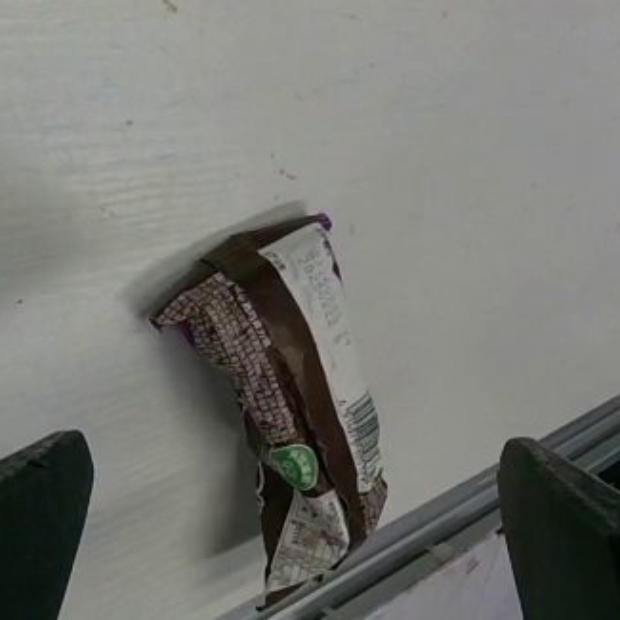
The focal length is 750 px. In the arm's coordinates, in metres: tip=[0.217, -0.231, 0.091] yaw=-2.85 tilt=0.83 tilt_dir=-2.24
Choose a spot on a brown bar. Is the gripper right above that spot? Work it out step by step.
Brown bar: at (285, 380)
Where the gripper would land: (112, 339)
Offset right in the image ≈ 0.032 m
Offset up in the image ≈ -0.011 m
Image right, in the arm's axes = (cos(yaw), sin(yaw)) = (cos(-2.85), sin(-2.85)) = (-0.958, -0.287)
Image up, in the arm's axes = (-sin(yaw), cos(yaw)) = (0.287, -0.958)
Move = offset right × image right + offset up × image up = 0.032 × (-0.958, -0.287) + (-0.011) × (0.287, -0.958) = (-0.034, 0.001) m
New position = tip + move = (0.217, -0.231) + (-0.034, 0.001) = (0.183, -0.230) m
Length of the move = √((-0.034)² + 0.001²) = 0.034 m
Lined up (within 0.02 m)? 0.034 ≥ 0.02, so no
